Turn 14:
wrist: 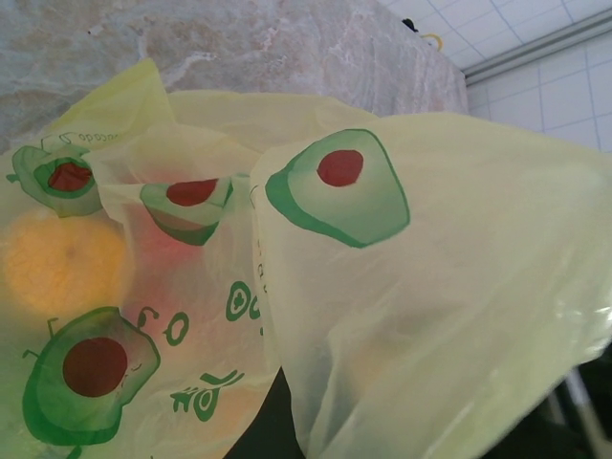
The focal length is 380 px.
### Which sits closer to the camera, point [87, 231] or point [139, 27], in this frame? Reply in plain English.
Point [87, 231] is closest.

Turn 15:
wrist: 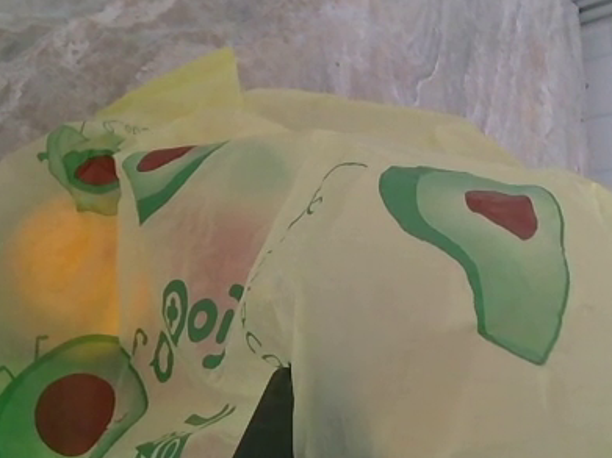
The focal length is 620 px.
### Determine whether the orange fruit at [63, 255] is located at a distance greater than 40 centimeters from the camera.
No

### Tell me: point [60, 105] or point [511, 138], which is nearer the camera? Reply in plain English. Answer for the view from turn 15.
Point [60, 105] is nearer the lens.

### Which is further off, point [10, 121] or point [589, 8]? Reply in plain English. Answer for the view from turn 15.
Point [589, 8] is further.

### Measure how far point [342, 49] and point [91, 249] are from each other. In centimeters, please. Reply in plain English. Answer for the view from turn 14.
The distance is about 38.6 centimeters.

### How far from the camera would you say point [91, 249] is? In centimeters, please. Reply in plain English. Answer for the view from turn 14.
It's 21.0 centimeters away.

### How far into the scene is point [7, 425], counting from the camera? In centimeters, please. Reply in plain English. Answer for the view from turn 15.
Point [7, 425] sits about 22.4 centimeters away.

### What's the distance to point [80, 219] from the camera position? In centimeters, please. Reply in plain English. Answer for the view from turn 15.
I'd say 25.3 centimeters.

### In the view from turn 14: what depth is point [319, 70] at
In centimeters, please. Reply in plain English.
Close to 42.7 centimeters.

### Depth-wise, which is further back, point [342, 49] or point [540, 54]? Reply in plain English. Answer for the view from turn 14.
Farther: point [540, 54]

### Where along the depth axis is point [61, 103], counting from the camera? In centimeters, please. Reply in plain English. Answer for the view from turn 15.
Close to 28.1 centimeters.

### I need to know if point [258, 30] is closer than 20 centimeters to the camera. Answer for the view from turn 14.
No

